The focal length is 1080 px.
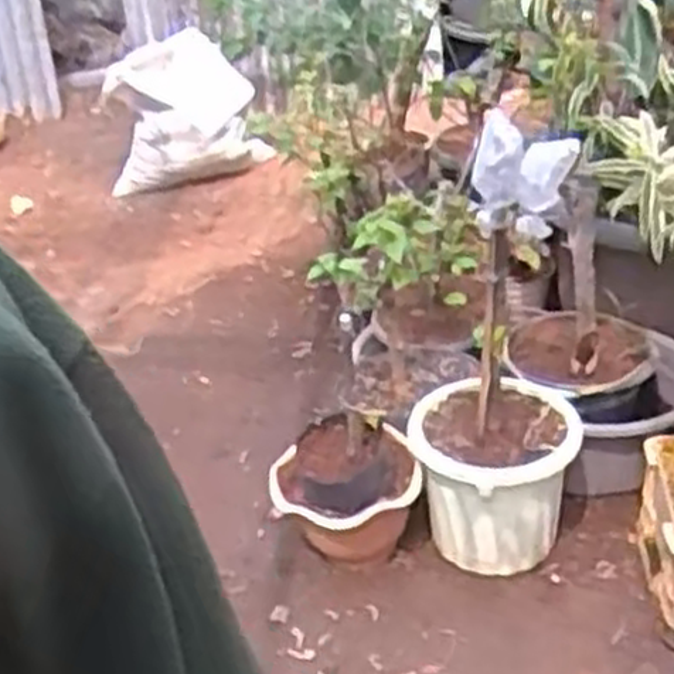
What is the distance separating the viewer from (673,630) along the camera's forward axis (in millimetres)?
1593

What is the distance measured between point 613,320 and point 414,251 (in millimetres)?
391

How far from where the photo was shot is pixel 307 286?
264.3 cm

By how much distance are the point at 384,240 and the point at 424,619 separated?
61.9cm

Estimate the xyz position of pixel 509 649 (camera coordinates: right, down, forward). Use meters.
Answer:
(0.261, 0.474, 1.621)

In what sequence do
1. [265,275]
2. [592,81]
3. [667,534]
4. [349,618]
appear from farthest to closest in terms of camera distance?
[265,275] > [592,81] > [349,618] > [667,534]

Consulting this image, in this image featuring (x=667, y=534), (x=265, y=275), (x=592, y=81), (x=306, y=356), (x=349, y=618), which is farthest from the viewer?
(x=265, y=275)

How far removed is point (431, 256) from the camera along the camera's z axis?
2060mm

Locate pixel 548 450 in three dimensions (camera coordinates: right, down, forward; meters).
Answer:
(0.315, 0.170, 1.599)

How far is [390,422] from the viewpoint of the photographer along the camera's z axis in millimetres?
1824

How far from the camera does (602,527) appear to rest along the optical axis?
177.8 cm

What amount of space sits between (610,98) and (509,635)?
3.139ft

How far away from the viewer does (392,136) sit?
277.8 cm

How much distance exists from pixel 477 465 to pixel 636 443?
329mm

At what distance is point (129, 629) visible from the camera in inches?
11.57

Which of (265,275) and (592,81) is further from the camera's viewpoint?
(265,275)

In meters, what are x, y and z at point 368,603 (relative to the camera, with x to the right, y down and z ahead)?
(0.051, 0.429, 1.719)

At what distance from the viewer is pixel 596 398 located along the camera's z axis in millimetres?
1813

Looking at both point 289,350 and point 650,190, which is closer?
point 650,190

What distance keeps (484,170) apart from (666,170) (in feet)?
1.618

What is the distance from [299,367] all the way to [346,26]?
0.971m

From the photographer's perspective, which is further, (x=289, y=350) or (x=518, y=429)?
(x=289, y=350)

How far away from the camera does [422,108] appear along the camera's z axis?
2.774m
